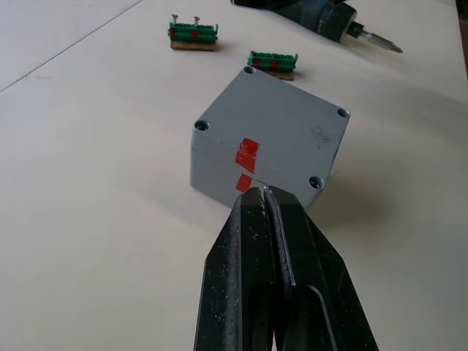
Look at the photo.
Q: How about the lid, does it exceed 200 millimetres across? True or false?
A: false
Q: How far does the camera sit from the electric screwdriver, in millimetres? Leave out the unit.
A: 328
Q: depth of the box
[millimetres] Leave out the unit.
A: 165
